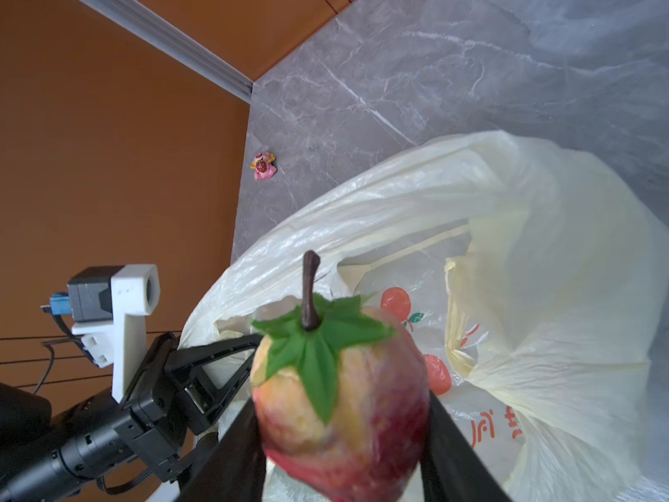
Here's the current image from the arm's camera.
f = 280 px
[request] Distance of the spot at pixel column 42, row 262 from camera < 80 centimeters?
[a] Yes [b] No
[reply] a
[request] Seen from the camera, which is farther off, the spot at pixel column 79, row 420 or the spot at pixel column 143, row 102?
[a] the spot at pixel column 79, row 420 [b] the spot at pixel column 143, row 102
[reply] b
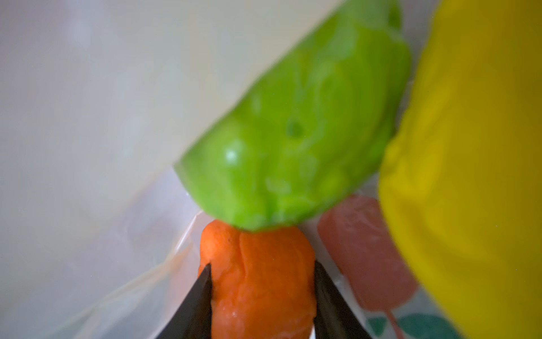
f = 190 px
[request] Distance of the spot at pixel column 357, row 270 from camera < 4 centimeters?
[a] Yes [b] No
[reply] b
[request] Seen from the camera, which is farther off, the spot at pixel column 328, row 212 or the spot at pixel column 205, row 315?
[a] the spot at pixel column 205, row 315 [b] the spot at pixel column 328, row 212
[reply] b
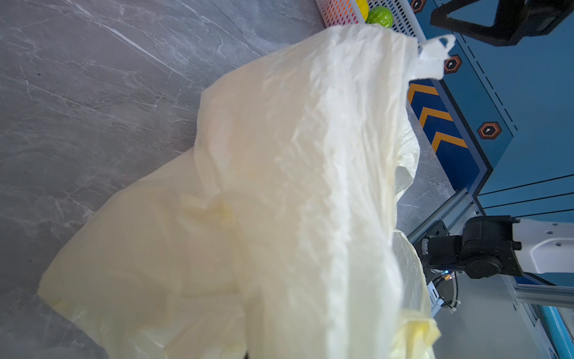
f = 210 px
[request] Distance of the spot at pixel column 523, row 23 from camera < 10 centimeters?
[a] No [b] Yes
[reply] a
[request] Seen from the camera, which is farther off, the spot at pixel column 63, row 50 or the spot at pixel column 419, row 252?
[a] the spot at pixel column 63, row 50 [b] the spot at pixel column 419, row 252
[reply] b
